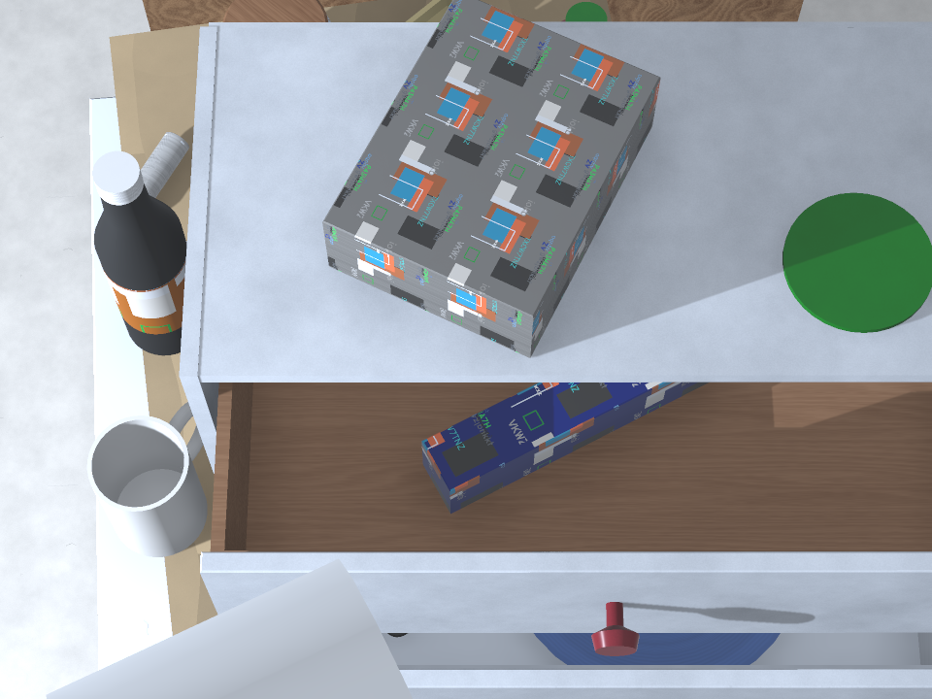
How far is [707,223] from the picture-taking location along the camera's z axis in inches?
46.18

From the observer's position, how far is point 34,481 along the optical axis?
2426 mm

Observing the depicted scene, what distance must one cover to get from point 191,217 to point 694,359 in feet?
1.001

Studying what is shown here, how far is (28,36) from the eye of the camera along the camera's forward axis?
2.668 meters

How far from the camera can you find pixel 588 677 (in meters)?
1.229

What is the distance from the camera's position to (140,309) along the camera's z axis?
1.391m

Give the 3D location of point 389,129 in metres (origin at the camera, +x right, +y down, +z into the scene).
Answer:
(-0.043, -0.124, 1.130)

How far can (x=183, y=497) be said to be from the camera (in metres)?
1.338

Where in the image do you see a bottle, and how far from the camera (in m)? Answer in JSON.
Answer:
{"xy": [141, 254], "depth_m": 1.327}

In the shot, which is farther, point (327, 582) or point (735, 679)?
point (735, 679)

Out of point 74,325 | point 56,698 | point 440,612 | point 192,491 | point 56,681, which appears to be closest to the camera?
point 56,698

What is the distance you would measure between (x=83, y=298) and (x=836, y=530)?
146.8 cm

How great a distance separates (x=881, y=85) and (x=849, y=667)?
36.3 centimetres

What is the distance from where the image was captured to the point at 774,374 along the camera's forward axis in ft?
3.728

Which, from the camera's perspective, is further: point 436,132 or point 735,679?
point 735,679

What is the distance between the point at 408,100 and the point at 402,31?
0.101m

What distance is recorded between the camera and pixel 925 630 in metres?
1.220

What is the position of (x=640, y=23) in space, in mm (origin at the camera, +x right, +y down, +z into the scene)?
(107, -200, 1226)
